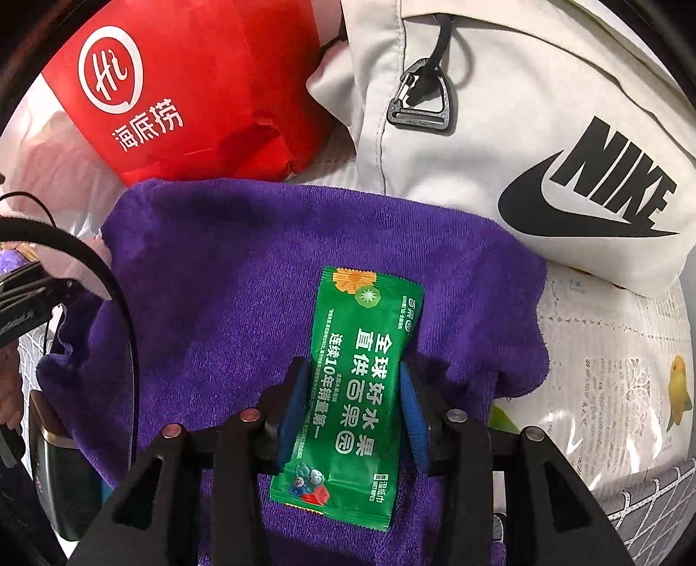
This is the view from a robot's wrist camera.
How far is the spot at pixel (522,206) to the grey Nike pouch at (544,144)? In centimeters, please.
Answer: 3 cm
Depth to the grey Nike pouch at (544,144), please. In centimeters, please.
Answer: 8 cm
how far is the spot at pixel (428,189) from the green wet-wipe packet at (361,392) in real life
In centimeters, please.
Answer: 10 cm
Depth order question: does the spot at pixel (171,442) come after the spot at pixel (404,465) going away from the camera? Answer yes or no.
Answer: No
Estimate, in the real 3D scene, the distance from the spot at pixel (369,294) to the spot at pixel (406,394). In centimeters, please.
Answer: 5 cm
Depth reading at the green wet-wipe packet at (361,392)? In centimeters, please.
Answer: 11 cm
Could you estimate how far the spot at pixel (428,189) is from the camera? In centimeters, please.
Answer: 13 cm
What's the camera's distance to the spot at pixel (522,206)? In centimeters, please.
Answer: 11 cm
